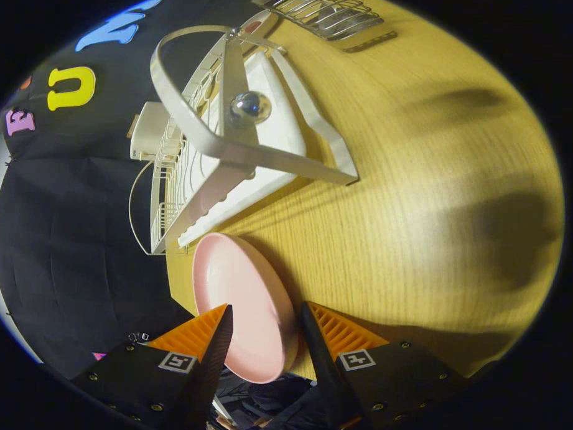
Question: What's the camera depth reading for the white box at (149, 130)? Tell me briefly.
Answer: About 0.426 meters.

Question: What distance separates the spot at (402, 195) from the camera? Answer in a sentence.
Answer: I'd say 0.083 meters.

Question: Say which is nearer to the lens: the spot at (344, 149) or the spot at (134, 102). Tell me briefly.
Answer: Closer: the spot at (344, 149)

Question: From the camera's point of view, is the spot at (393, 299) or the spot at (116, 306) farther away? Tell me briefly.
Answer: The spot at (116, 306), I'd say.

Question: From this vantage point, how far off is the spot at (400, 257)? Tell me briefly.
Answer: 0.081 meters, roughly.

Question: Depth estimate for the spot at (356, 262), please. Answer in a sentence.
Answer: Its depth is about 0.099 meters.

Question: I'm wondering how far the spot at (356, 262) is from the white box at (149, 130). Tell me briefly.
Answer: Just about 0.606 meters.

Question: How far apart are the spot at (116, 306) and the spot at (344, 149) in real space, point to point? Tell me briefly.
Answer: Straight line: 1.249 meters.

